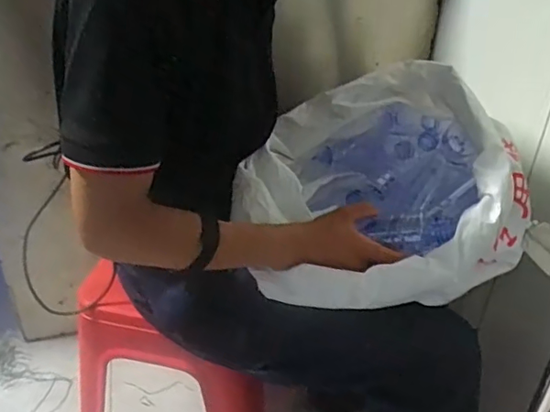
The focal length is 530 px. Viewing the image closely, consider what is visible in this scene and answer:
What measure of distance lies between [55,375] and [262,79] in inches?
38.02

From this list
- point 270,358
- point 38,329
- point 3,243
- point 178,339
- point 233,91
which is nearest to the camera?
point 233,91

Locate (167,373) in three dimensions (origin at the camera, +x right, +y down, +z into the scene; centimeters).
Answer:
(-25.4, 39.5, 126.4)

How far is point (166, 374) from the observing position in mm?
1261

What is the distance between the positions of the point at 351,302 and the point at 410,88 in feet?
1.195

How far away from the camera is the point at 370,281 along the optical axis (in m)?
0.659

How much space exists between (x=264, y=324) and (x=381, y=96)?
411 mm

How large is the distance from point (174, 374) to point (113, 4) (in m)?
0.958

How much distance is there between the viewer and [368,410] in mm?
903

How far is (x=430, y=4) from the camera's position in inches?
47.43

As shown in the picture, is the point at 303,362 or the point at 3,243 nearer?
the point at 303,362

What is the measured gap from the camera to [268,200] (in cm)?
73.8

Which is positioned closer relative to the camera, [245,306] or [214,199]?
[214,199]

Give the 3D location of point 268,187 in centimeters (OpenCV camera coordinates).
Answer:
(-1.0, -2.6, 74.2)

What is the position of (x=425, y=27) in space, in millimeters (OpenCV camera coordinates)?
(348, -414, 1235)

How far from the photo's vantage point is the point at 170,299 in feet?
2.555

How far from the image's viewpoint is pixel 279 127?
0.905m

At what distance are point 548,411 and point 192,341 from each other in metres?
0.489

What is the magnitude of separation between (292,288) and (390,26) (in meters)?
0.777

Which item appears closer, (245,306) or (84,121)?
(84,121)

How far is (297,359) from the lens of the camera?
0.909 metres

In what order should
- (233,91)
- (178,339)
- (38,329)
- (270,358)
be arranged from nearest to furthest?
(233,91) < (178,339) < (270,358) < (38,329)

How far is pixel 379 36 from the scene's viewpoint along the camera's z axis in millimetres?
1225
